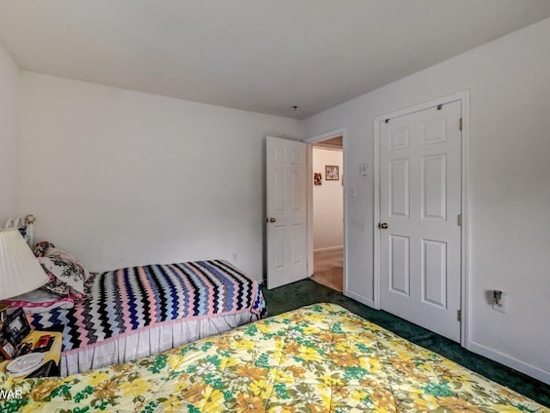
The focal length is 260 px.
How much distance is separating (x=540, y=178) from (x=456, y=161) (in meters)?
0.53

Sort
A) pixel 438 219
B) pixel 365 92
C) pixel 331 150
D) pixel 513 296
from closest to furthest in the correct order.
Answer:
pixel 513 296 → pixel 438 219 → pixel 365 92 → pixel 331 150

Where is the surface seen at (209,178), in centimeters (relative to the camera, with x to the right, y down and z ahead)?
(-83, -35, 326)

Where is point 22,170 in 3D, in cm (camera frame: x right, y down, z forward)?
(-227, -32, 225)

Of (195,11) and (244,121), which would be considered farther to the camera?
(244,121)

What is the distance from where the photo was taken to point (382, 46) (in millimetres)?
2047

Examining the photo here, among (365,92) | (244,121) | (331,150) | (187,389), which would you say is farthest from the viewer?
(331,150)

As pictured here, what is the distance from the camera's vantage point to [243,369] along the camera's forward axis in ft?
3.39

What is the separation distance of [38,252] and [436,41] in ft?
11.7

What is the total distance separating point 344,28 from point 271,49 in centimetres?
54

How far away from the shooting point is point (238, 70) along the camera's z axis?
2342mm

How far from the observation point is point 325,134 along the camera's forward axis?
3.56 m

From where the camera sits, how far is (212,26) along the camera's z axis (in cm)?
173

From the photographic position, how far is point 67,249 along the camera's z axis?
244 cm

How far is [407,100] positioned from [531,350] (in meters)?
2.18

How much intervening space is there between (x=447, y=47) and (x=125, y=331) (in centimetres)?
311

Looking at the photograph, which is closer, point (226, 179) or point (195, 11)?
point (195, 11)

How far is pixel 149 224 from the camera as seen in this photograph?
2871mm

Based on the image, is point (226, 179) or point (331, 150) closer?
point (226, 179)

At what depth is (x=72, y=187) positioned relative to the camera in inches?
96.8

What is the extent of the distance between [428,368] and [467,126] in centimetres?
195

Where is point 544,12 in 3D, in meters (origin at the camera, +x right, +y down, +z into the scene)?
(1.69, -1.22, 1.74)

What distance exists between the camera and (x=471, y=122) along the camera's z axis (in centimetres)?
217
